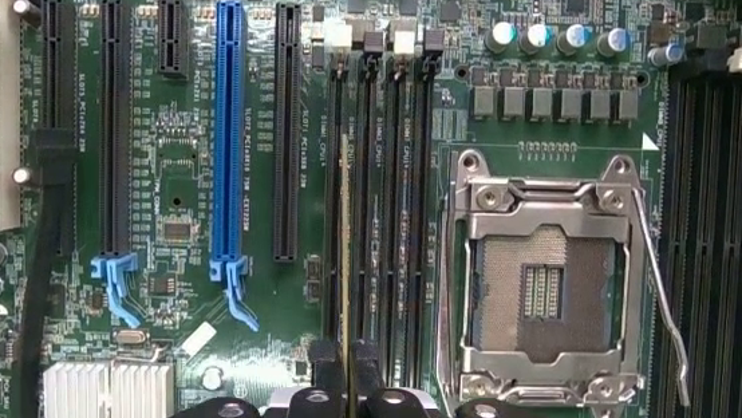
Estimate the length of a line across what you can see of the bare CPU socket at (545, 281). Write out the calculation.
Physical size ≈ 8.3 cm
Edge pixels: (542, 405), (548, 180)
Size in the image = √((548 - 542)² + (405 - 180)²) = 225 px
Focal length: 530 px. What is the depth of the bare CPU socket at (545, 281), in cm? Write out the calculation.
Depth = focal length × physical size / size in the image = 530 × 8.3 / 225 = 19.6 cm
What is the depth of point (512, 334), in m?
0.194
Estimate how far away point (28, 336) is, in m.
0.187
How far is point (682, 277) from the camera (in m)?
0.194
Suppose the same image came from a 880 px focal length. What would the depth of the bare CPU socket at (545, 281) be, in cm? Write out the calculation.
Depth = focal length × physical size / size in the image = 880 × 8.3 / 225 = 32.5 cm
